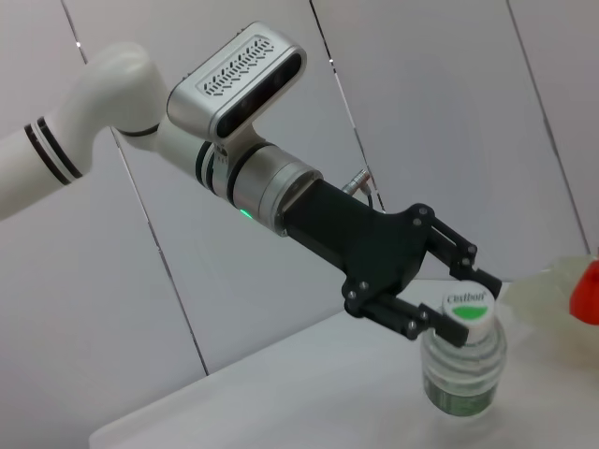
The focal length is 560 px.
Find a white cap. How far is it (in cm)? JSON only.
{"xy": [469, 303], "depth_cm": 41.5}
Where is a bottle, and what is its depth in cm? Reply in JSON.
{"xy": [460, 376], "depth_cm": 43.6}
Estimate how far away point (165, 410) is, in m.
0.794
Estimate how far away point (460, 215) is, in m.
0.868
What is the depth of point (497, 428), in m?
0.445
